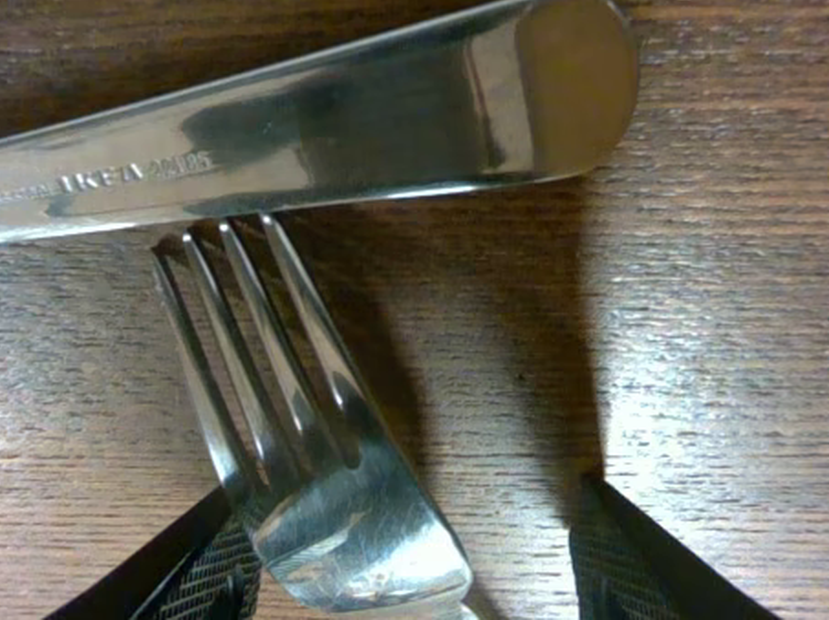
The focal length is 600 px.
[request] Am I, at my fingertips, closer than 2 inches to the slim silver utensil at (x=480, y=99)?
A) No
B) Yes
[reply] A)
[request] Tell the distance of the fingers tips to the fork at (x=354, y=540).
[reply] 1.5 centimetres.
